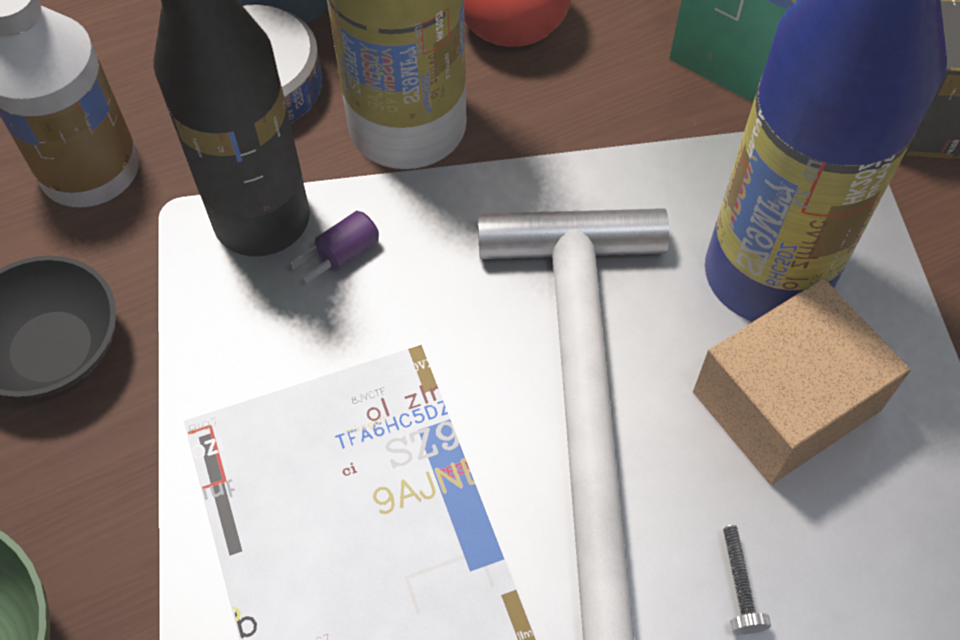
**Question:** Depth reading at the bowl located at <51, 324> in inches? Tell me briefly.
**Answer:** About 25 inches.

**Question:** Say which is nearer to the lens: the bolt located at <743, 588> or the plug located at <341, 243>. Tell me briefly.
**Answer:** The bolt, it seems.

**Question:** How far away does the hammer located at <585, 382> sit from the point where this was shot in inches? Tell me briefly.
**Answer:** It's about 24 inches away.

